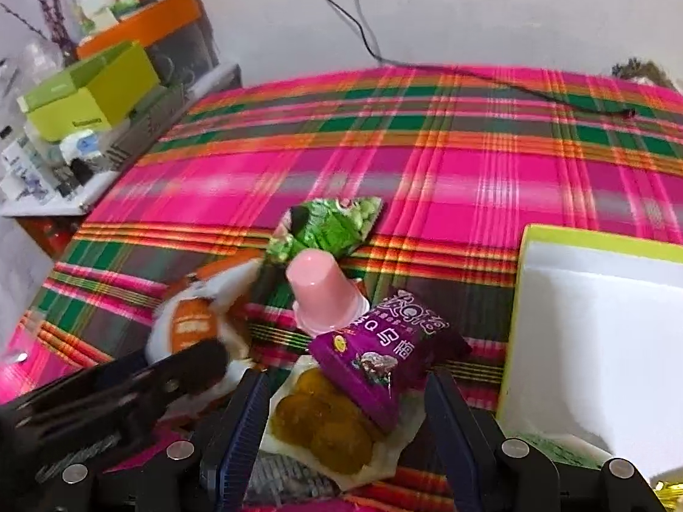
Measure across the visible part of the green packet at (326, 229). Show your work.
Actual span ≈ 6.9 cm
Edges: (270, 236), (375, 223)
Span in the image = √((375 − 270)² + (236 − 223)²) = 106 px
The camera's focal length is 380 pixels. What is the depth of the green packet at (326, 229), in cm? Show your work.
Depth = focal length × actual span ÷ span in the image = 380 × 6.9 ÷ 106 = 24.7 cm
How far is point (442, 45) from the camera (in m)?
0.566
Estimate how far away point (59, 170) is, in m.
0.541
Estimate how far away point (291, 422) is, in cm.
16.7
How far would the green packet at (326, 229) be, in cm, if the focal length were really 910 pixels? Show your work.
Depth = focal length × actual span ÷ span in the image = 910 × 6.9 ÷ 106 = 59.2 cm
